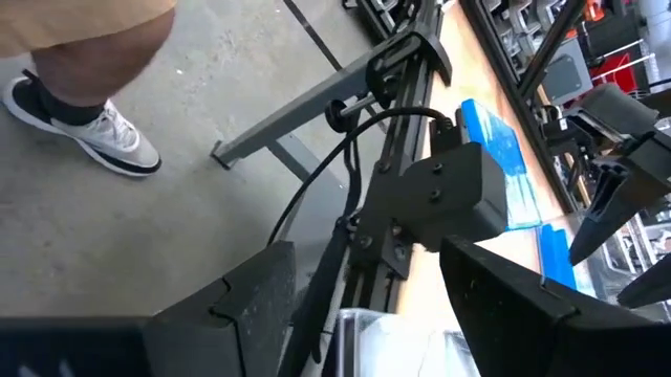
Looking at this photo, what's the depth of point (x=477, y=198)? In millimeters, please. ~149 millimetres.
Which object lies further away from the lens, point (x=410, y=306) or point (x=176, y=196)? Point (x=176, y=196).
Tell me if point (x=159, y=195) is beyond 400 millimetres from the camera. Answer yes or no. Yes.
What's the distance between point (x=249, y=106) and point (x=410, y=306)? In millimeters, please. ~909 millimetres.
